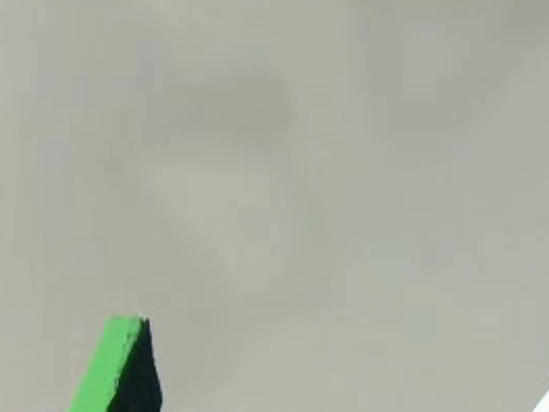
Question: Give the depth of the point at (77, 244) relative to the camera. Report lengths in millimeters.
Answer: 366 millimeters

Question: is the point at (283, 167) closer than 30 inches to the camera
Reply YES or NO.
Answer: YES

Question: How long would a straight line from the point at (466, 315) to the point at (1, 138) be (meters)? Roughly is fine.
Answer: 0.25 meters

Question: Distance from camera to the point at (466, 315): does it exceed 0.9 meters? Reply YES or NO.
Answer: NO

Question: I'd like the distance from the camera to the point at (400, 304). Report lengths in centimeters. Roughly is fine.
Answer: 37 centimeters

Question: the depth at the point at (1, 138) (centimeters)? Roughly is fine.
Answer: 36 centimeters

